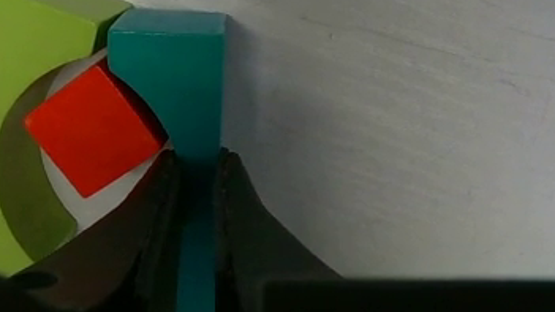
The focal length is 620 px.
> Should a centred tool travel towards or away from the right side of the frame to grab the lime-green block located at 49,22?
Away from
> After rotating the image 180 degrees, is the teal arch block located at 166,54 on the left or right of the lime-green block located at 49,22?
Left
